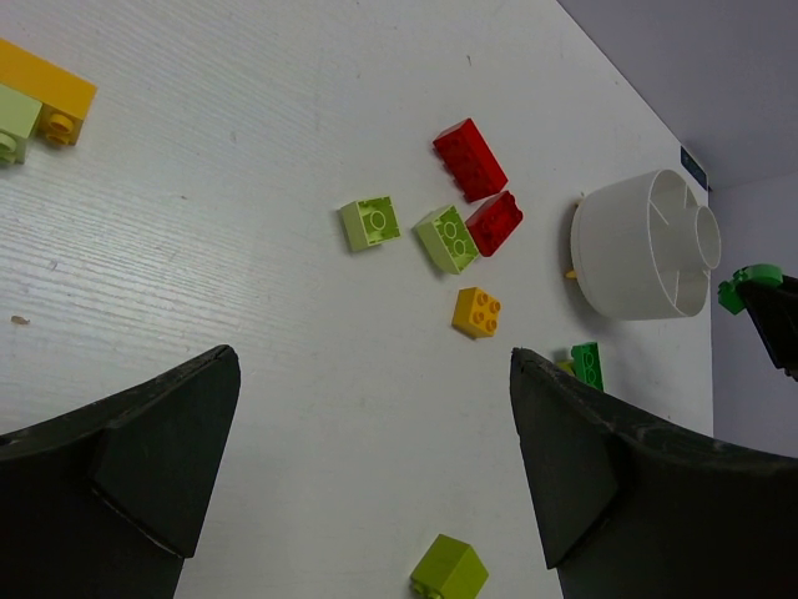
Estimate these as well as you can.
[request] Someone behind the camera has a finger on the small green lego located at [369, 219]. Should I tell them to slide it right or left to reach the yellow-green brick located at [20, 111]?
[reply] Left.
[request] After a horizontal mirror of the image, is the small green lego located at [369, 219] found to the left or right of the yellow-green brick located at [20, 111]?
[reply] Left.
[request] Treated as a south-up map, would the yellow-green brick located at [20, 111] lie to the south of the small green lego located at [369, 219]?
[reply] Yes.
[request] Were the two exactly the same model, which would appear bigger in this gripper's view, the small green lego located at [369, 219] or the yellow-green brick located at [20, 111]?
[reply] The yellow-green brick.
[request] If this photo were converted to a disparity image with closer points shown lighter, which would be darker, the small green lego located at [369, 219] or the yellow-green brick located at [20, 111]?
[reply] The small green lego.
